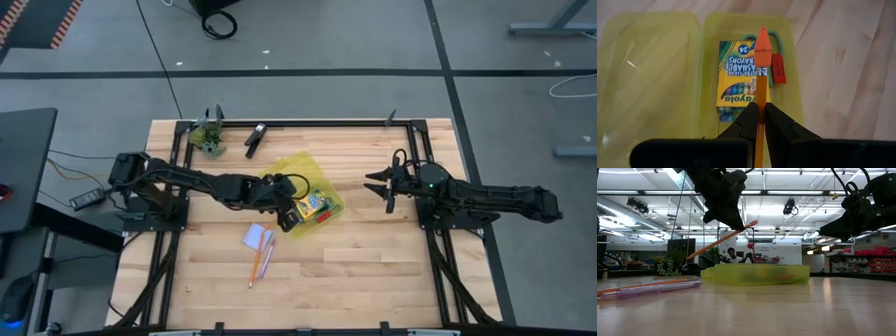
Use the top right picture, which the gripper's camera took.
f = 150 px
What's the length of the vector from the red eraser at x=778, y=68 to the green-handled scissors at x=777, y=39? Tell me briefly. I'd say 64mm.
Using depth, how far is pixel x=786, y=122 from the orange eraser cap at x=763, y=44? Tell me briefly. Close to 48mm.
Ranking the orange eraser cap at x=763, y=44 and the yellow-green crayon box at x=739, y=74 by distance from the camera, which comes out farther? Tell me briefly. The yellow-green crayon box sits farther back.
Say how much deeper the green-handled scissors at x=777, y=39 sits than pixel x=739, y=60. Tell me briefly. Around 53mm deeper.
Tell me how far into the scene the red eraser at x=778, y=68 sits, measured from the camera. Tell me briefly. Close to 234mm.
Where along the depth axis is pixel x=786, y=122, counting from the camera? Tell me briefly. The camera is 73mm from pixel x=786, y=122.
